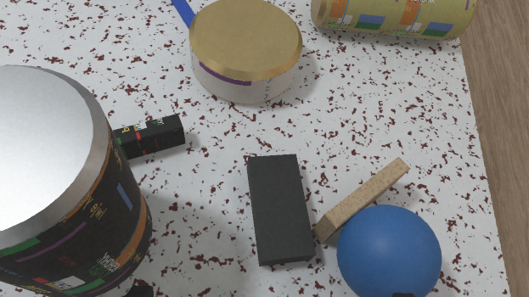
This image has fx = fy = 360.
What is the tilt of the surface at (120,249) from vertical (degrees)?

0 deg.

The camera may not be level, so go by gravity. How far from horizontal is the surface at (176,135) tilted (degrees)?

90 deg.

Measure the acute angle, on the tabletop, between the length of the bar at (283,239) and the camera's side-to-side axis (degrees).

82 deg.

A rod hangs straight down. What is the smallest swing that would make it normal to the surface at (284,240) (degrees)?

0 deg.

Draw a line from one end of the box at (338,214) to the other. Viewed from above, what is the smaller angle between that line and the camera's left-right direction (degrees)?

38 deg.

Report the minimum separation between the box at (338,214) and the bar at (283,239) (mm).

4 mm.

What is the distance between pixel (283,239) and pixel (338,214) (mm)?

37 mm.

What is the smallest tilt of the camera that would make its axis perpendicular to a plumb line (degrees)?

59 deg.

